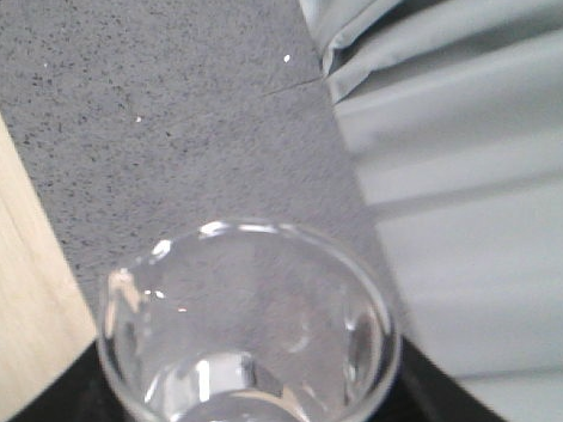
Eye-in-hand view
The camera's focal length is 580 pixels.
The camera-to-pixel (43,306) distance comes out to 278 millimeters.
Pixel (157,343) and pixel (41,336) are 192 millimeters apart.
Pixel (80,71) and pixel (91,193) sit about 73 millimeters from each other.
